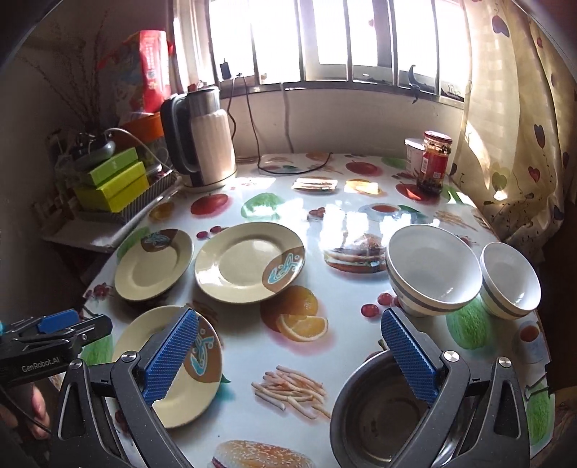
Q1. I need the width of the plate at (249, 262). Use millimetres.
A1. The plate at (249, 262): about 144 mm.

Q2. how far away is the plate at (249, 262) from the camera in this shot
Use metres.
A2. It's roughly 0.291 m from the lens.

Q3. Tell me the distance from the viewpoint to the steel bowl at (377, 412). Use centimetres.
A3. Around 14.2 cm.

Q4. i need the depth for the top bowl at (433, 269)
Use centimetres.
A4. Estimated at 21.1 cm.

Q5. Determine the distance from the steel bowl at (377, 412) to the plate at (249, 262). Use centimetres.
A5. About 23.4 cm.

